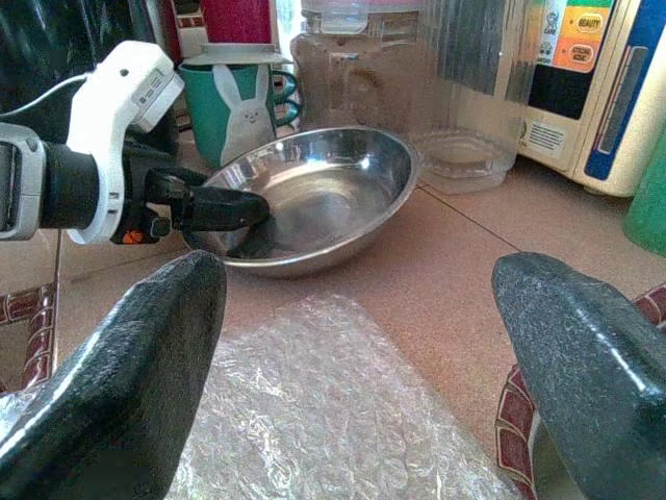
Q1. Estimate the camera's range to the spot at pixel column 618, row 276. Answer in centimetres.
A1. roughly 25.2 cm

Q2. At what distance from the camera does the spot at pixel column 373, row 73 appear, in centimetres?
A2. roughly 33.6 cm

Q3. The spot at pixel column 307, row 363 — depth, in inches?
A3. roughly 7.1 in

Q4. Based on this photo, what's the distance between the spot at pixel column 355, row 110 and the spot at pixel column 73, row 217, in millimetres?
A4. roughly 229 mm

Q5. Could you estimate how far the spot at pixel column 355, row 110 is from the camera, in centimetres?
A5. roughly 35.2 cm

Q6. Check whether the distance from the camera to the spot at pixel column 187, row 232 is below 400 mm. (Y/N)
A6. Y

